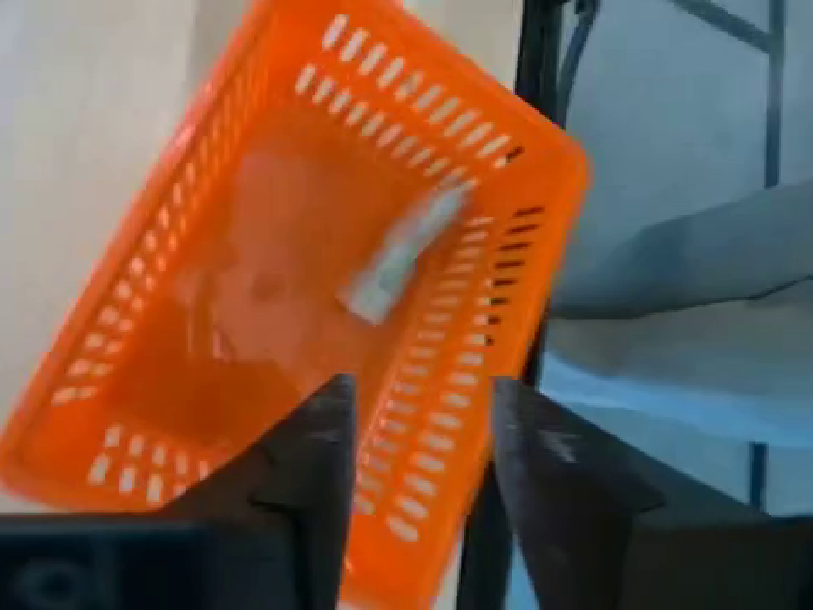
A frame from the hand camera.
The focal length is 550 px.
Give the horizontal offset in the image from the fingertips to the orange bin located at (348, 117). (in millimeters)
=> 22mm left.
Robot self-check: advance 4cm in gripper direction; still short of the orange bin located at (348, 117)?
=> Yes.
